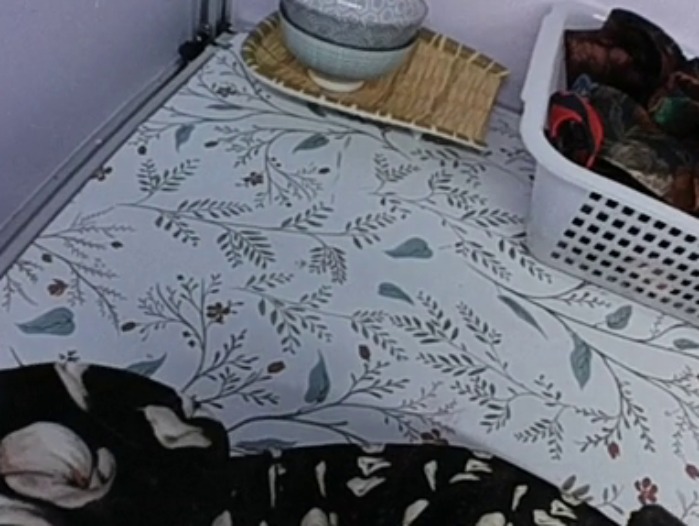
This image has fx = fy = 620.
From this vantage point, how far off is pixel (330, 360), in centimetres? ~33.9 cm
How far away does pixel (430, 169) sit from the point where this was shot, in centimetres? ~46.2 cm
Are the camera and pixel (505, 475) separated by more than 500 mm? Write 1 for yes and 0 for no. 0
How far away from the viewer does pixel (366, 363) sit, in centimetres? ~34.2 cm
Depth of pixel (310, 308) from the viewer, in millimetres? ~360 mm
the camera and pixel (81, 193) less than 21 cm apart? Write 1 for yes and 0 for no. 0
